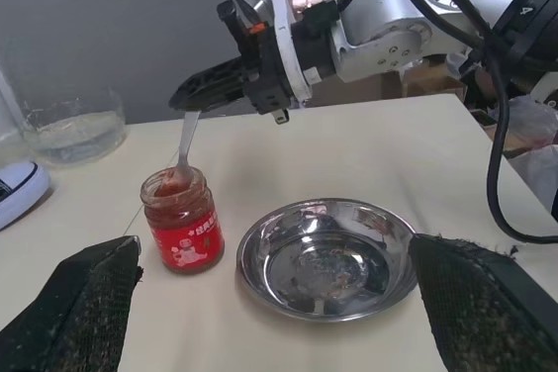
The estimate for the length of the jam jar is 9 cm.
The distance from the camera to the round shallow steel dish is 32 cm.
The jam jar sits 30 cm from the camera.
